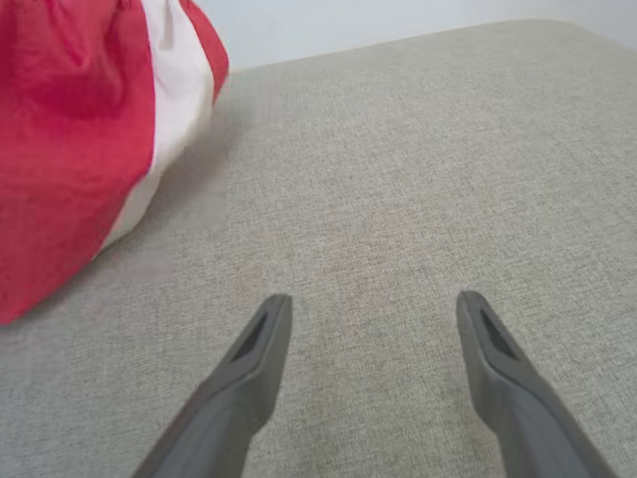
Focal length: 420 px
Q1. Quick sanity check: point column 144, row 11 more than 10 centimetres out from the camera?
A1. yes

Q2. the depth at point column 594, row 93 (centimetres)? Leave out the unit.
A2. 25.8

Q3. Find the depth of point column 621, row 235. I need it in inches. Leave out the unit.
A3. 6.4

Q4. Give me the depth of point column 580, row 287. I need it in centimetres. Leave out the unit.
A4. 15.0

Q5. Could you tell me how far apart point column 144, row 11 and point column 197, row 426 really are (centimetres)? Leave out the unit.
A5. 21.9

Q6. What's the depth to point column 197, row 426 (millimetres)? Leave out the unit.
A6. 71

